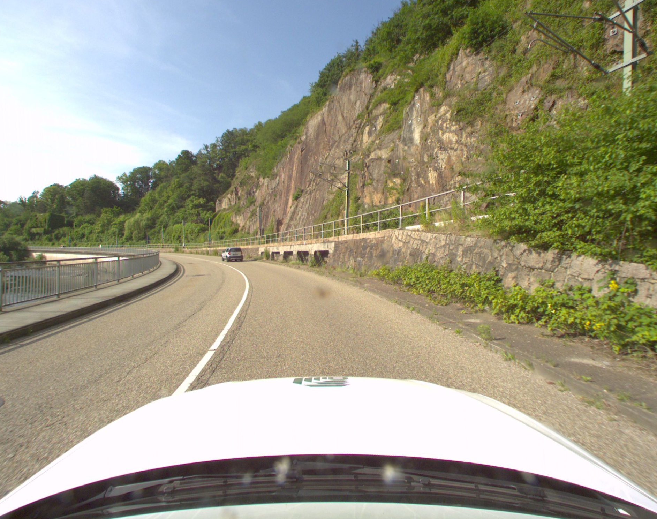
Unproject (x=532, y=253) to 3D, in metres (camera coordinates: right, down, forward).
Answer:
(3.91, -0.13, 6.68)

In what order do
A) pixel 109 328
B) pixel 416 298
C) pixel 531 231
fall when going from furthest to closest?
pixel 416 298
pixel 109 328
pixel 531 231

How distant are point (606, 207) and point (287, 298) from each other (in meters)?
8.29

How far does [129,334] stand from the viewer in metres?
6.73

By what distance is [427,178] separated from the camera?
23473 millimetres

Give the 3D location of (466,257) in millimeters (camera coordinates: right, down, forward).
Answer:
(3609, -72, 9055)

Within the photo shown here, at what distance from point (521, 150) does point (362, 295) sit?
6.20 m

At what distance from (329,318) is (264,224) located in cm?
5954

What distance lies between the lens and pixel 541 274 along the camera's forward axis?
20.1 feet

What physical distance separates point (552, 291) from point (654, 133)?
8.65ft

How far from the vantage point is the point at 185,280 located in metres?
18.7

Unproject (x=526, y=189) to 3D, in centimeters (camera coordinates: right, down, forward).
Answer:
(371, -132, 652)

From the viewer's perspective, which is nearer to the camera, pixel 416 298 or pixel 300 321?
pixel 300 321

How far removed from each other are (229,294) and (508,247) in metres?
9.16

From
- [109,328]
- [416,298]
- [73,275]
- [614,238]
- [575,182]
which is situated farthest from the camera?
[73,275]

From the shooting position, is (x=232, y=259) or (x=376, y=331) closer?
(x=376, y=331)

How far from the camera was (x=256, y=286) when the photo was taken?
14.4 metres

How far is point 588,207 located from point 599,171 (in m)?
1.14

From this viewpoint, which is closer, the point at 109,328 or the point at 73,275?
the point at 109,328

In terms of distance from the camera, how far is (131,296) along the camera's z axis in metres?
12.4

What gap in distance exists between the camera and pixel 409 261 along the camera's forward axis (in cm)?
1253

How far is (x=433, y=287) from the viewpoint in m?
9.85

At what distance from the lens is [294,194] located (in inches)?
2263
